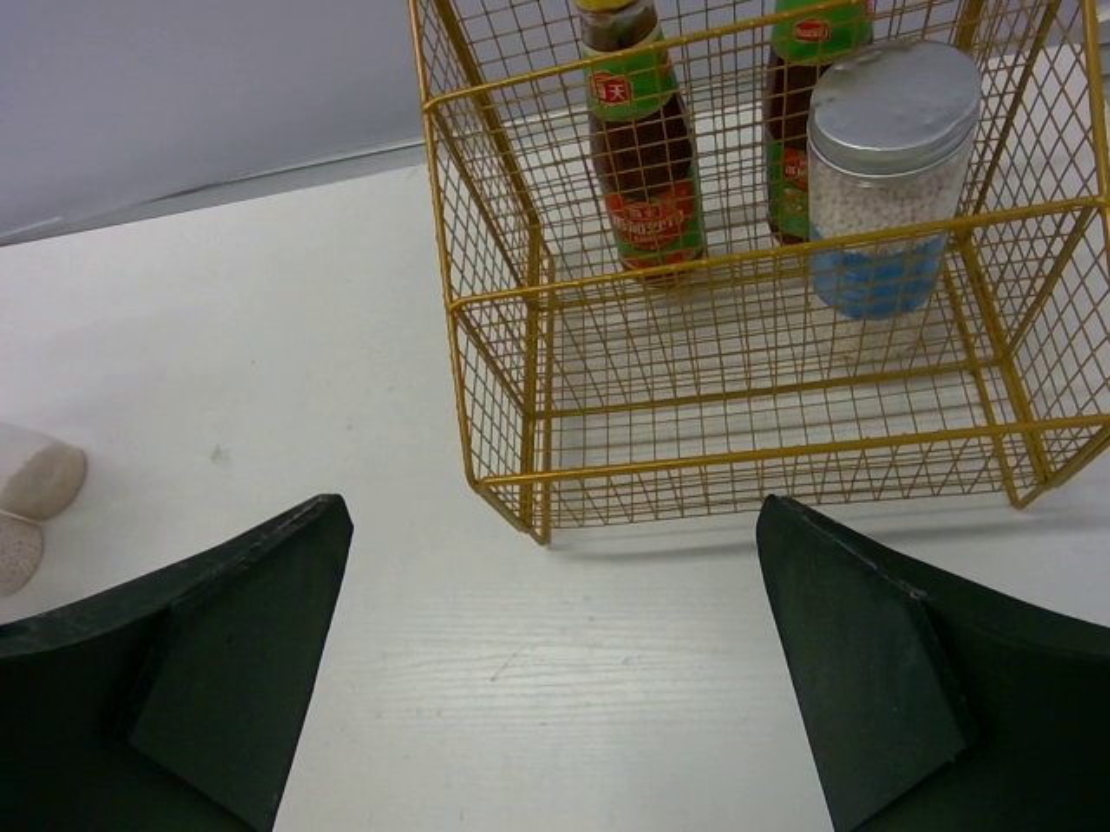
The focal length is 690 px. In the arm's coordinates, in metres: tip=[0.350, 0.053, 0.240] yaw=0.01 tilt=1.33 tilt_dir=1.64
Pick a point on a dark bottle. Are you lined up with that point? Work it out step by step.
Dark bottle: pixel (807, 42)
Spot straight below the gripper: (676, 655)
Error right in the picture ~ 0.094 m
Error up in the picture ~ 0.217 m
Picture right, in the arm's axes = (cos(yaw), sin(yaw)) = (cos(0.01), sin(0.01)) = (1.000, 0.010)
Picture up, in the arm's axes = (-sin(yaw), cos(yaw)) = (-0.010, 1.000)
Move = error right * picture right + error up * picture up = 0.094 * (1.000, 0.010) + 0.217 * (-0.010, 1.000) = (0.092, 0.218) m
Goal = tip + move = (0.350, 0.053) + (0.092, 0.218) = (0.442, 0.271) m
Length of the move = sqrt(0.092**2 + 0.218**2) = 0.237 m
Lined up (within 0.02 m)? 0.237 >= 0.02, so no
